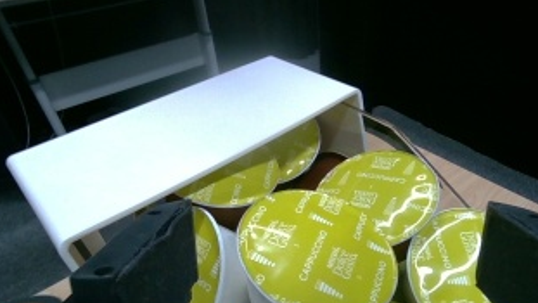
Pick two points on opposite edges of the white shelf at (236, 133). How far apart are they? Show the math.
Real span: about 13.6 cm
Edge pixels: (36, 214), (350, 87)
Span in pixels = sqrt((350 - 36)^2 + (214 - 87)^2) = 339 px
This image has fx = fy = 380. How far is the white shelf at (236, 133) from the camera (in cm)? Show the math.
Depth = focal length * real span / span in pixels = 380 * 13.6 / 339 = 15.2 cm
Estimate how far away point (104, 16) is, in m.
1.564
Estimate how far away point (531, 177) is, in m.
1.478
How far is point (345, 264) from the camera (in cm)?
11.9
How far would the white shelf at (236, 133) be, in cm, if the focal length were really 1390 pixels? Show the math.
Depth = focal length * real span / span in pixels = 1390 * 13.6 / 339 = 55.8 cm
